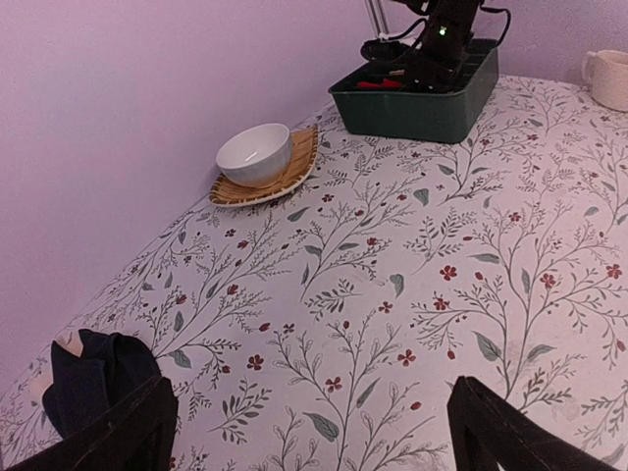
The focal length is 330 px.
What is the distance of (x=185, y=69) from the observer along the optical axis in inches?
18.64

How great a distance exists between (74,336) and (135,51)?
1.439 ft

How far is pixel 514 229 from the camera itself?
0.986 feet

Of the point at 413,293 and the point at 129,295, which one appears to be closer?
the point at 413,293

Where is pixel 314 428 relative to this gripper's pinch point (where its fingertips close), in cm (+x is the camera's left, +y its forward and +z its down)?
(-0.2, 13.4, 10.0)

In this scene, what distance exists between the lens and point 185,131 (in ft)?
1.665

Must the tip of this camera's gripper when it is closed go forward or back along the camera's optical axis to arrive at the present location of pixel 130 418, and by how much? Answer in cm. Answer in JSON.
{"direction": "back", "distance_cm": 2.7}

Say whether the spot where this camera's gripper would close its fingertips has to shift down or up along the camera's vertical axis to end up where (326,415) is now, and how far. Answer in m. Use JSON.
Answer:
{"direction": "down", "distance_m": 0.092}

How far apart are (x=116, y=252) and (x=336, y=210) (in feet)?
1.159

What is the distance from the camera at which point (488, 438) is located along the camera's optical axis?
0.067 metres

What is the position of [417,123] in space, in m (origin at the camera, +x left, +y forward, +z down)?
(-0.152, 0.448, -0.155)

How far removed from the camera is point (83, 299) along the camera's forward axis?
0.446 metres

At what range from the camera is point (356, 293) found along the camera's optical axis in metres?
0.312

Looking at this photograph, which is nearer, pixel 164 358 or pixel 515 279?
pixel 515 279

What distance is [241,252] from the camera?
0.416 meters

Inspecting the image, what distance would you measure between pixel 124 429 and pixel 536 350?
26.8 centimetres

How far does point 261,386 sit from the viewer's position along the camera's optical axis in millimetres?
270

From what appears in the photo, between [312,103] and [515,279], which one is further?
[312,103]

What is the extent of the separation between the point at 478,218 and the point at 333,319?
0.615 feet

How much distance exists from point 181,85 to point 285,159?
21.8cm

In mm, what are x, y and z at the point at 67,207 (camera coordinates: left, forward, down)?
(357, 400, -34)

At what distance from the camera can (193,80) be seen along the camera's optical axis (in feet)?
1.605

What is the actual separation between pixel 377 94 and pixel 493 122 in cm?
19.3

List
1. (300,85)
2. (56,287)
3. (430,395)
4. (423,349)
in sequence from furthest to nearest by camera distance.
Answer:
(300,85)
(56,287)
(423,349)
(430,395)

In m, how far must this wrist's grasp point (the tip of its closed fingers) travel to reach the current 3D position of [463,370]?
0.182

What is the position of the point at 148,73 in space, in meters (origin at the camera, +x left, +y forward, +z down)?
(0.249, 0.432, -0.241)

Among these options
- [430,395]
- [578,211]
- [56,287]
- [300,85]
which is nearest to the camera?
[430,395]
